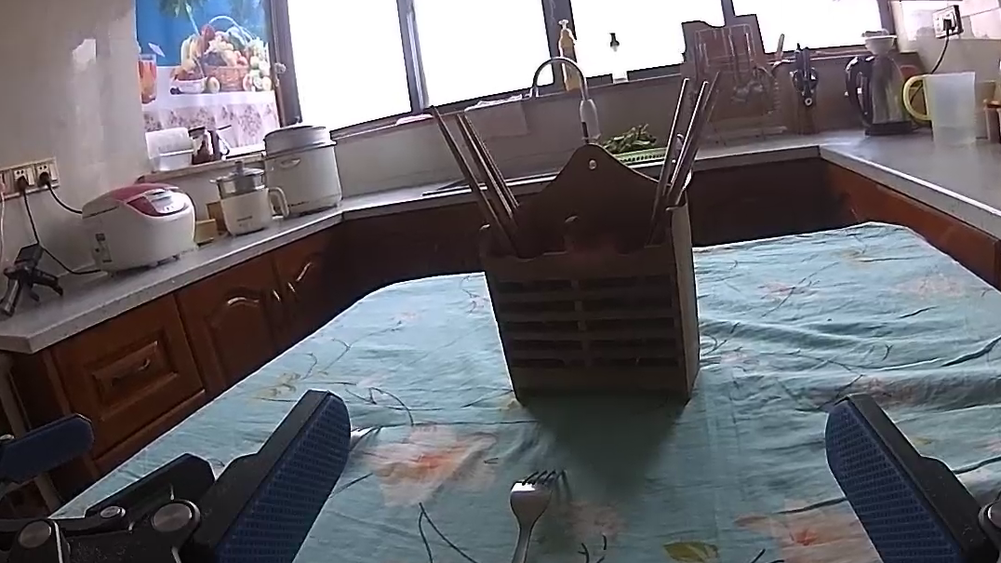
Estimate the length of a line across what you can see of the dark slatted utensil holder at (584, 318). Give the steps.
Actual span ≈ 18.7 cm
Edge pixels: (581, 148), (595, 392)
Span in the image = √((595 − 581)² + (392 − 148)²) = 244 px
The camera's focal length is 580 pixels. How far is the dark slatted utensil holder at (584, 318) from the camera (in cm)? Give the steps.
Depth = focal length × actual span / span in the image = 580 × 18.7 / 244 = 44.5 cm
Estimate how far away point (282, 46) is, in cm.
230.8
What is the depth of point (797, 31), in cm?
199.5
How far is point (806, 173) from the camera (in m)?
1.399
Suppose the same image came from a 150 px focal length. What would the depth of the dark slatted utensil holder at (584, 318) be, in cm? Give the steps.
Depth = focal length × actual span / span in the image = 150 × 18.7 / 244 = 11.5 cm
